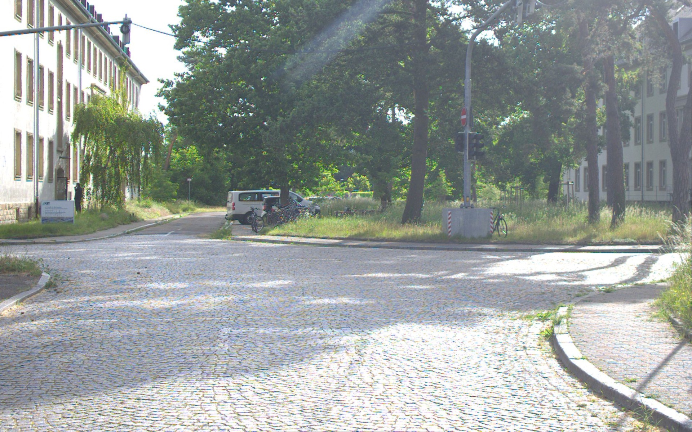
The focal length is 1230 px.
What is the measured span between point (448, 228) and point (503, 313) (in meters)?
29.3

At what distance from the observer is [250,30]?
6280cm

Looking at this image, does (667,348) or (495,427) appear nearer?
(495,427)

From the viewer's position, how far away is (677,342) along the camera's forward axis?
504 inches

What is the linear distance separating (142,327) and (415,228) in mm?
27239

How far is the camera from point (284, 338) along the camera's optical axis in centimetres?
1299

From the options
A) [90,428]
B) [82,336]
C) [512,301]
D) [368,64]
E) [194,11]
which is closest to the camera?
[90,428]

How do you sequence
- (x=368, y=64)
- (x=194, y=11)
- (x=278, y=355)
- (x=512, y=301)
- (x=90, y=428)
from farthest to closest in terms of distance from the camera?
(x=194, y=11) → (x=368, y=64) → (x=512, y=301) → (x=278, y=355) → (x=90, y=428)

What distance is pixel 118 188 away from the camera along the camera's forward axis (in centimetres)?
6835

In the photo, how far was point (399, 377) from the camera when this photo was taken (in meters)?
10.6

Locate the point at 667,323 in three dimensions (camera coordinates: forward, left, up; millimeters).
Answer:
(14593, -3827, -1316)

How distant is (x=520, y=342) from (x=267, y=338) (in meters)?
2.85

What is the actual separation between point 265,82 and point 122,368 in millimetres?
46012

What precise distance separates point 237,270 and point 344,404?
15.3m

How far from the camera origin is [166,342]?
12791mm

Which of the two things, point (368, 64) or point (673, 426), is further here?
point (368, 64)

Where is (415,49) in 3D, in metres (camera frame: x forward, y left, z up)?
(43.60, -2.51, 5.69)

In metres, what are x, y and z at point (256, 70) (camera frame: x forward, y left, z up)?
(56.37, 3.97, 6.39)

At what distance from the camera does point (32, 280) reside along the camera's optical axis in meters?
20.4

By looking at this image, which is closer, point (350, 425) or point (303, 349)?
point (350, 425)

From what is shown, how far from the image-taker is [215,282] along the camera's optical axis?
20979mm

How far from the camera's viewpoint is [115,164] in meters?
69.3

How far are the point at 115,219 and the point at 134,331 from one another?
4459 cm
